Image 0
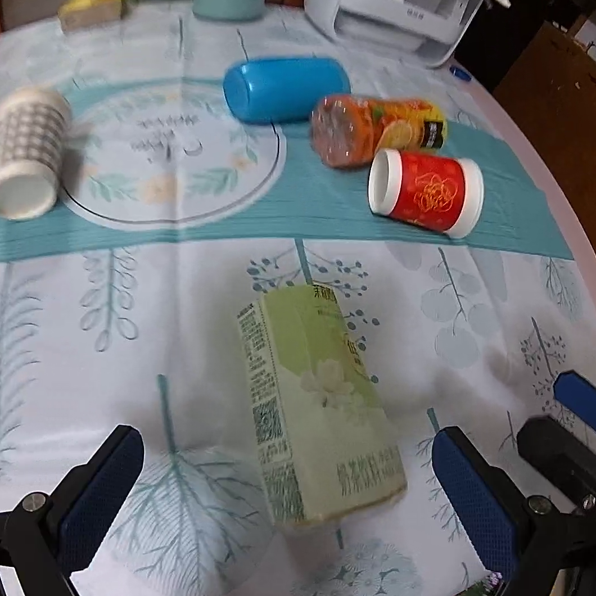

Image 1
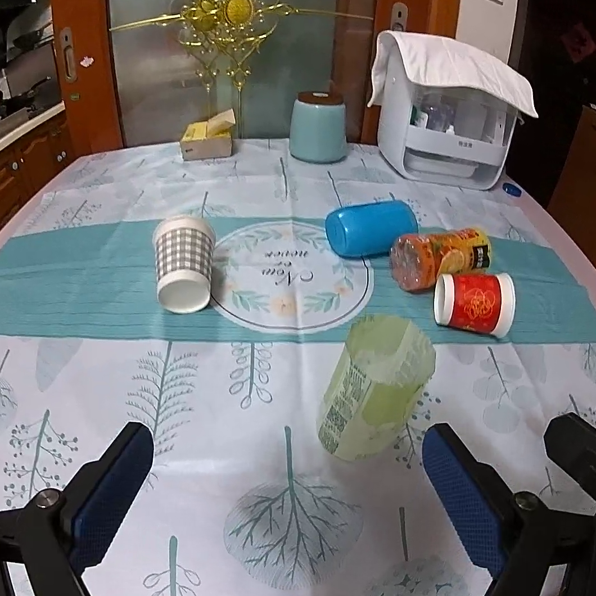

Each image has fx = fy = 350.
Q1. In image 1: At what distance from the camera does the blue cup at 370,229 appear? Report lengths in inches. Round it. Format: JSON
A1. {"estimate_in": 15}

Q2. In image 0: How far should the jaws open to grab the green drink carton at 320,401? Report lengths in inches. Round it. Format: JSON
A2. {"estimate_in": 2}

